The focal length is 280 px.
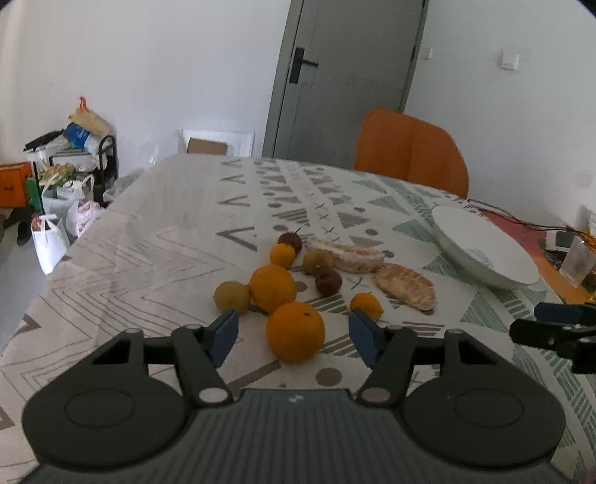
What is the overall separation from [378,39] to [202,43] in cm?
109.5

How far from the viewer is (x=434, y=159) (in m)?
0.87

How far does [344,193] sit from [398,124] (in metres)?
0.56

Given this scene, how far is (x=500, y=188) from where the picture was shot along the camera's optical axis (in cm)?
93.9

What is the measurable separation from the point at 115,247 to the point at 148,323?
0.363ft

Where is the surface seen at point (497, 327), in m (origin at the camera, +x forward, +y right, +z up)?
(0.247, 0.231, -0.090)

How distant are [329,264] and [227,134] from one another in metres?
1.57

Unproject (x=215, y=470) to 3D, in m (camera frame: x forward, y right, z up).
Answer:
(0.036, -0.014, -0.039)

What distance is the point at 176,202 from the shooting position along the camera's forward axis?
1.102 ft

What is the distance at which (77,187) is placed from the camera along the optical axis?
3.747 feet

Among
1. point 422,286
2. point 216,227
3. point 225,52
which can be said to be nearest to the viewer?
point 422,286

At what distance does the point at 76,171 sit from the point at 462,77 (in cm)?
233.7

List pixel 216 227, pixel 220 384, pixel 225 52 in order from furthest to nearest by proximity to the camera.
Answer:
1. pixel 225 52
2. pixel 216 227
3. pixel 220 384

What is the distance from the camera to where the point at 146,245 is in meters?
0.25

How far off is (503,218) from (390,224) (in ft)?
1.70

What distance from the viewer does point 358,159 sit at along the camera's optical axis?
76.2 centimetres

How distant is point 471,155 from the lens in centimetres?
110.0

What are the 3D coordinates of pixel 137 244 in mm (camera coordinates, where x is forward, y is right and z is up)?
(251, -163, 4)

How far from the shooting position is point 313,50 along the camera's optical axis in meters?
1.36

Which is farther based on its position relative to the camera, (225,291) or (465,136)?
(465,136)

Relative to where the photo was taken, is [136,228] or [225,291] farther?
[136,228]

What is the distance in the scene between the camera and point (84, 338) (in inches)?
5.95

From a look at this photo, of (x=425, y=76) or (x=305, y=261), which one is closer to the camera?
(x=305, y=261)
